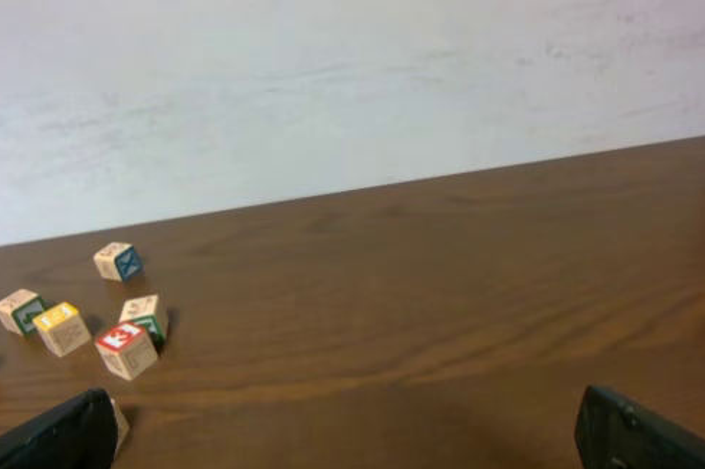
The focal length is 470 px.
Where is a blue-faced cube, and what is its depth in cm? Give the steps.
Position in the image: (118, 263)
Edges: (99, 271), (135, 253)
Apparent size = √((135 - 99)² + (271 - 253)²) = 40 px
True size ≈ 4.2 cm
Depth = focal length · true size / apparent size = 470 · 4.2 / 40 = 49.4 cm
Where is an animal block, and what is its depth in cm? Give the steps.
Position in the image: (144, 311)
Edges: (126, 301), (167, 326)
Apparent size = √((167 - 126)² + (326 - 301)²) = 48 px
True size ≈ 4.0 cm
Depth = focal length · true size / apparent size = 470 · 4.0 / 48 = 39.2 cm
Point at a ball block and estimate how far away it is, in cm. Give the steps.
Position in the image: (128, 353)
Edges: (111, 328), (142, 370)
Apparent size = √((142 - 111)² + (370 - 328)²) = 52 px
True size ≈ 4.0 cm
Depth = focal length · true size / apparent size = 470 · 4.0 / 52 = 36.2 cm
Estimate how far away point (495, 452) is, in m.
0.268
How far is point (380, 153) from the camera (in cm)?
59.0
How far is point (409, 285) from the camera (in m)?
0.417
